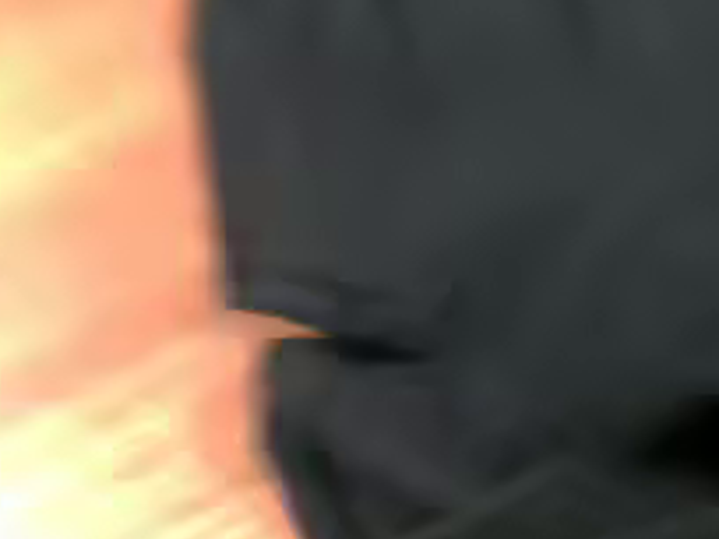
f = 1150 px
Prompt: What distance is the point at (657, 361) from the camera at? I need it in cm. Just the number.
Response: 28.0

Prompt: Camera-to-point at (318, 364) range? I need it in cm. Just the number.
Response: 28.1

Prompt: The point at (579, 287) is how far from the camera? I need it in cm. Just the number.
Response: 28.7

Prompt: What's the range from the camera to the point at (174, 51)? I need it in cm. Just the number.
Response: 30.1

Prompt: Work out how far the point at (407, 121) is from the point at (174, 51). I need it in cm. Just the number.
Response: 6.3

